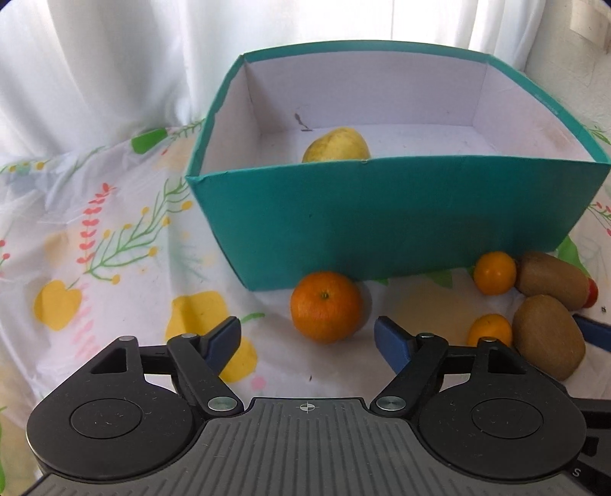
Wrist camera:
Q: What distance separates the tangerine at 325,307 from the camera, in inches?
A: 6.3 in.
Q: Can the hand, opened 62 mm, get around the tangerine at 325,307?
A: Yep.
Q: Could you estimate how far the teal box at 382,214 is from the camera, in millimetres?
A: 140 mm.
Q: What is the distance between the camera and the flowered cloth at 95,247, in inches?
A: 9.8 in.
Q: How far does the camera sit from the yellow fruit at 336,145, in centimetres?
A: 20.4 cm.
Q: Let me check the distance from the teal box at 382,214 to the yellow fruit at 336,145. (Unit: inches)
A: 3.5 in.
